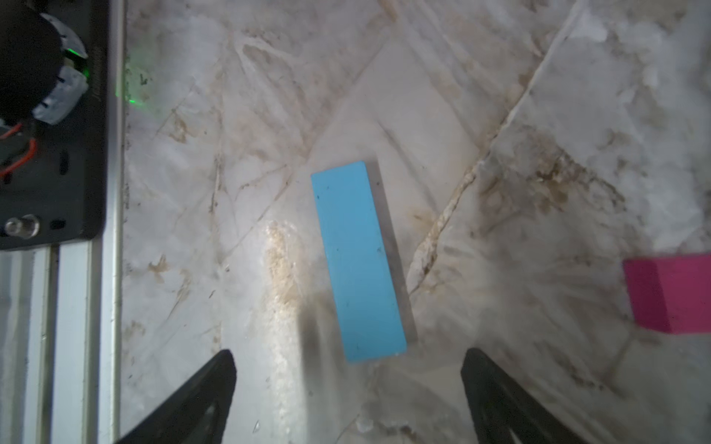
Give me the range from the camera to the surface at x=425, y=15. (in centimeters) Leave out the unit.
14.4
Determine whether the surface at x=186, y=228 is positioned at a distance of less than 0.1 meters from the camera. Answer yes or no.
no
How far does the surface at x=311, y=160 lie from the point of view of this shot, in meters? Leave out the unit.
0.142
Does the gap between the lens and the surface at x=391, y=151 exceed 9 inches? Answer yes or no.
no
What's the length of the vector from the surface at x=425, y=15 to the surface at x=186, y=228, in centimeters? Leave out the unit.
18.1
